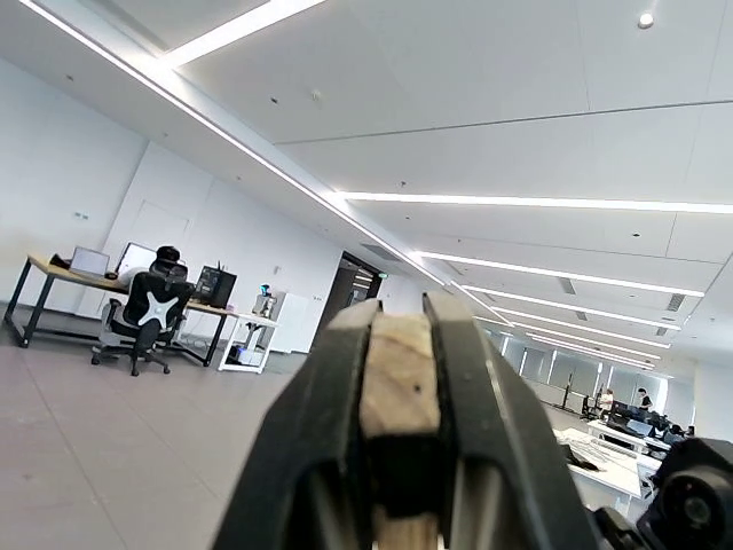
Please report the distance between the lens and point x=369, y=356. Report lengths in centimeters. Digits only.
7
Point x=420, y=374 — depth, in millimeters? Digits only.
65
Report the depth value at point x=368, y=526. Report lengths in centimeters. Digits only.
6
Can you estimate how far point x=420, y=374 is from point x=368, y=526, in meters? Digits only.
0.03
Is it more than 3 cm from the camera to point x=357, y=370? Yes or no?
yes
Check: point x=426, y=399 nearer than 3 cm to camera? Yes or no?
no
